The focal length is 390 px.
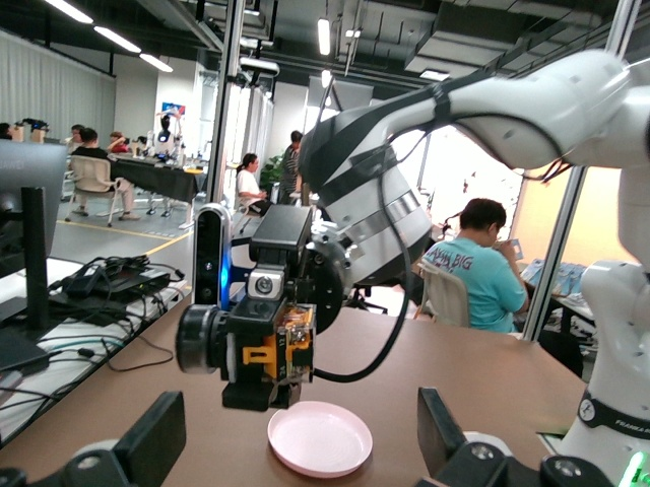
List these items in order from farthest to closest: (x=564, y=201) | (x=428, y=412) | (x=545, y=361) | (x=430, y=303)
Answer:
(x=430, y=303), (x=564, y=201), (x=545, y=361), (x=428, y=412)

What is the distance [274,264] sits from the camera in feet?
0.990

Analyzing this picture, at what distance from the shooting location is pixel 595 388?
739 millimetres

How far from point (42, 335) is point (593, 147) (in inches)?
43.50

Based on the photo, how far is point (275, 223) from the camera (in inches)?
13.52

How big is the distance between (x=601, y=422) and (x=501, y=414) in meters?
0.228

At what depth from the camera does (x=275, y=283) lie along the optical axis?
0.278 m

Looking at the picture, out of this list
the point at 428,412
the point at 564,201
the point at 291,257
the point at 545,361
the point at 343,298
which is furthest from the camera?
the point at 564,201

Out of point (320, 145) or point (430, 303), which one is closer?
point (320, 145)

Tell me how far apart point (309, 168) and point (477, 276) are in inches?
67.09

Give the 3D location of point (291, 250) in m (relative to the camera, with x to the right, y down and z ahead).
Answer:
(-0.028, 0.002, 0.304)

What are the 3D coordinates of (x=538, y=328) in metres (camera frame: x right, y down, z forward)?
(0.808, 0.309, 1.500)

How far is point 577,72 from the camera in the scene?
40.4cm

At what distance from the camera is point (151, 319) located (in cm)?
111.0

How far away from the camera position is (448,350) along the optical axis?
4.035 ft

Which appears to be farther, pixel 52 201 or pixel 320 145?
pixel 52 201

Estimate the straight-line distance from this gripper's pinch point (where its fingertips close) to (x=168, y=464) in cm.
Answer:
5.5

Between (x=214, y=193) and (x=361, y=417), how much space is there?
0.895 meters

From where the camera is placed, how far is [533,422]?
0.895m

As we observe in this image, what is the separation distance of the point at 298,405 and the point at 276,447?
0.421 feet

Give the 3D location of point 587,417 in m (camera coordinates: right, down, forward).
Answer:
(0.493, 0.323, 0.742)

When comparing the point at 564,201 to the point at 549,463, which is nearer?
the point at 549,463

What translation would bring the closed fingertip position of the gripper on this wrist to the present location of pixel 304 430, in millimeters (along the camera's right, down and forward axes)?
(-34, 272, 551)

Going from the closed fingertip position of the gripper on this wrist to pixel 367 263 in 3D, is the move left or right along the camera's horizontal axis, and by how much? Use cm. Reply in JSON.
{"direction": "right", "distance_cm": 4.8}

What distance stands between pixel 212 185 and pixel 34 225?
552 millimetres

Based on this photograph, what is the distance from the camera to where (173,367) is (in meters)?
0.871

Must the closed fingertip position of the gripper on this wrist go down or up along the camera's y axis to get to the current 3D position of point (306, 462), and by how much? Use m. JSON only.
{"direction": "down", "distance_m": 0.288}
